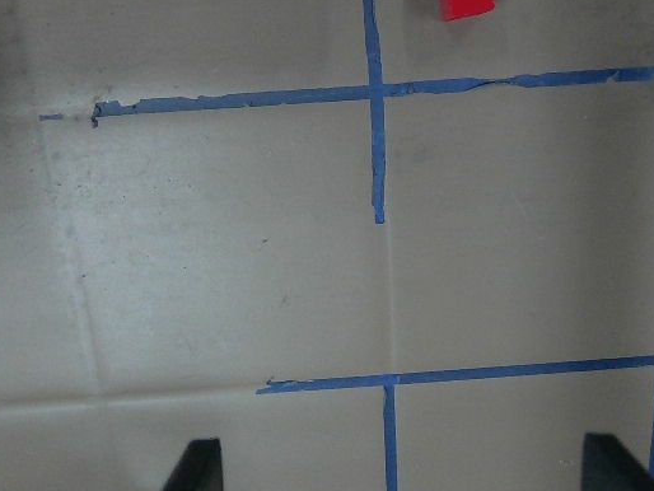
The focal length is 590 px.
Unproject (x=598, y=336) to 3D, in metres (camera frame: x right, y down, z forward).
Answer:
(0.229, 0.077, 0.491)

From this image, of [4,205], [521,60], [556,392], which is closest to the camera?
[521,60]

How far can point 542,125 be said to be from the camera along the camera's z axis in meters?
0.444

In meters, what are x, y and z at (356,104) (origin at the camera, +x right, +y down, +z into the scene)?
(0.022, -0.106, 0.442)

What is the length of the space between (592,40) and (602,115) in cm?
5.6

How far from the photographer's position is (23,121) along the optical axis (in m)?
0.450

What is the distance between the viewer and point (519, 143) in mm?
448

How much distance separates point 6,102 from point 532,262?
16.61 inches

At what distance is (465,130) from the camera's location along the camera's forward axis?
44.6 cm

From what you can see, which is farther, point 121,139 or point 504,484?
point 504,484

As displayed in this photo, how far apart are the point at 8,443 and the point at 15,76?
1.020ft

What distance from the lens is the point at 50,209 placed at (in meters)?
0.469

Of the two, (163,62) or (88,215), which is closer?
(163,62)

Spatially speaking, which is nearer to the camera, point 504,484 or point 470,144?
point 470,144

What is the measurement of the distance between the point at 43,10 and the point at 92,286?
0.687 ft

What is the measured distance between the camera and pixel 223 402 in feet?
1.684

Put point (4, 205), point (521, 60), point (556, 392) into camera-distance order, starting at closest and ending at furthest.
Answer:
1. point (521, 60)
2. point (4, 205)
3. point (556, 392)

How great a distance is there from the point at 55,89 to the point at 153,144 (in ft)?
0.260

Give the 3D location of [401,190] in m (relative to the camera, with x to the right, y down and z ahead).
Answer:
(0.058, -0.043, 0.460)

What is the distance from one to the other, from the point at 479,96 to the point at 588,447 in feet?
1.131

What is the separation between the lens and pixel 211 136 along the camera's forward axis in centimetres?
45.1

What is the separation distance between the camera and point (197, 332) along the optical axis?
1.626ft

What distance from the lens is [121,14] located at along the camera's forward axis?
0.428 metres
